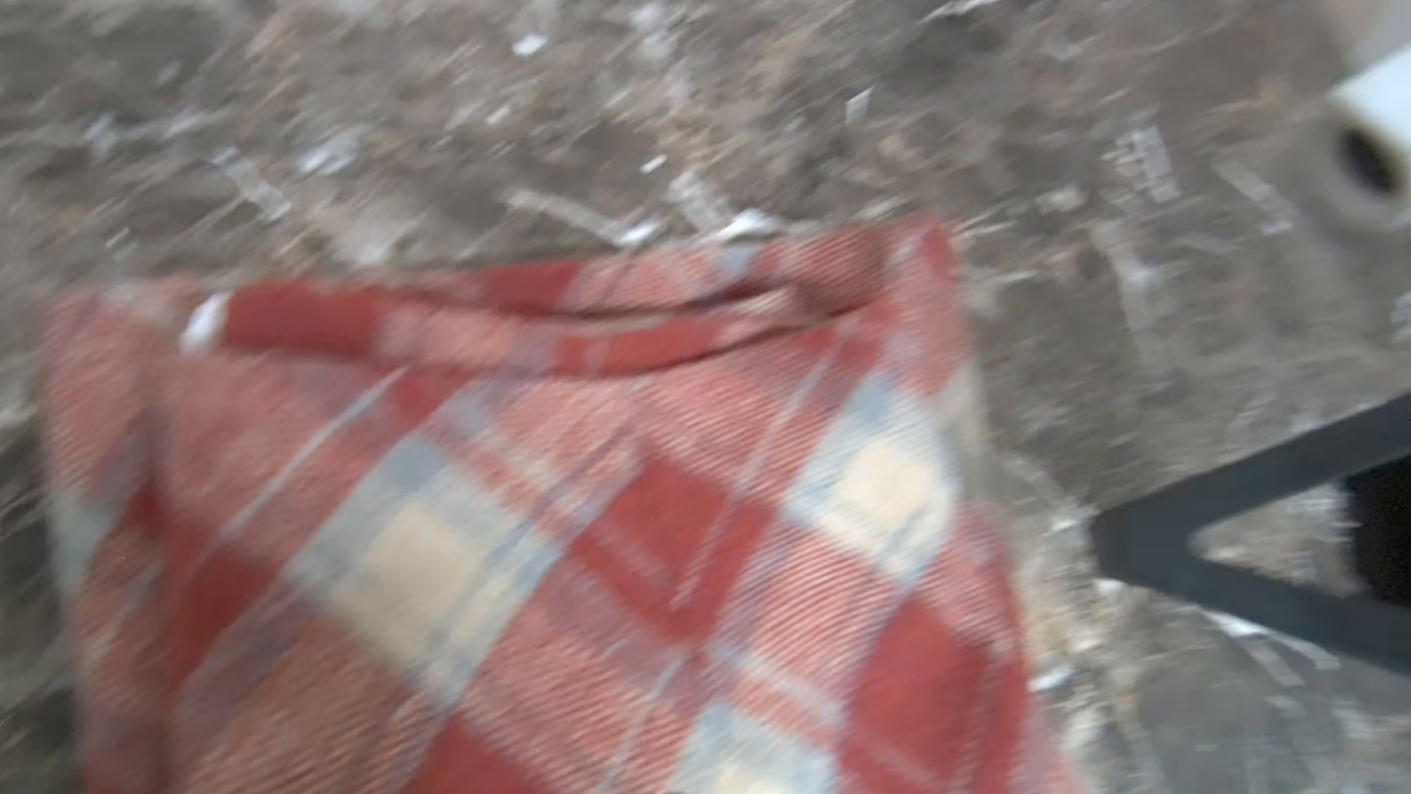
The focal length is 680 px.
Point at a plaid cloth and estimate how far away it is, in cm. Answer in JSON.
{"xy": [494, 540], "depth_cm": 15.3}
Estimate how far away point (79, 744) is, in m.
0.150
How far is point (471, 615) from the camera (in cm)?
14.8
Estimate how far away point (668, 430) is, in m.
0.174
